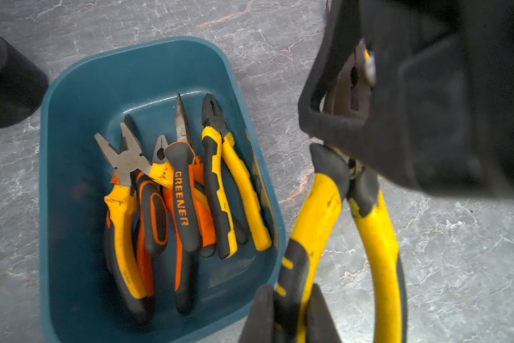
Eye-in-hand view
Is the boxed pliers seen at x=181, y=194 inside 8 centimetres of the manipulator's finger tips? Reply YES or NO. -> NO.
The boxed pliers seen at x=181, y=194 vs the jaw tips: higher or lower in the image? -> The boxed pliers seen at x=181, y=194 is higher in the image.
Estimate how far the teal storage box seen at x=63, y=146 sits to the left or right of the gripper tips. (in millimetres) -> Measured sideways from the fingers, the position of the teal storage box seen at x=63, y=146 is 188 millimetres left.
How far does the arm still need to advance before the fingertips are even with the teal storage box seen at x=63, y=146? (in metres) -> Moving straight along its axis, the tool tip reaches the level of the teal storage box seen at x=63, y=146 after 0.118 metres.
